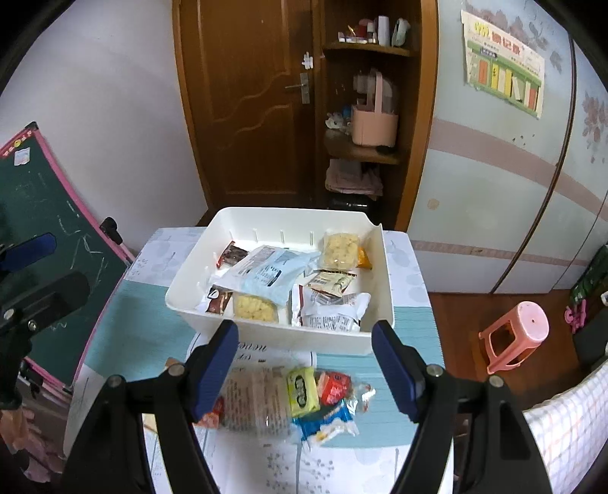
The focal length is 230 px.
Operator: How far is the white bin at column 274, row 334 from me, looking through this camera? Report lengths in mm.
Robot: 282
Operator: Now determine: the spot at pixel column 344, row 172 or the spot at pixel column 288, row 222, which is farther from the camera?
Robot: spot at pixel column 344, row 172
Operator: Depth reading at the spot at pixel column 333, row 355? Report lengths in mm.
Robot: 316
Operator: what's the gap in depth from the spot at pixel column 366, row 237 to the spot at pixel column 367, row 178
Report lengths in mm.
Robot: 657
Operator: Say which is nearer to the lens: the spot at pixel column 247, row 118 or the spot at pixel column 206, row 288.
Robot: spot at pixel column 206, row 288
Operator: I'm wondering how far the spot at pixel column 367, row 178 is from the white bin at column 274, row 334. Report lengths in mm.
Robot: 1028
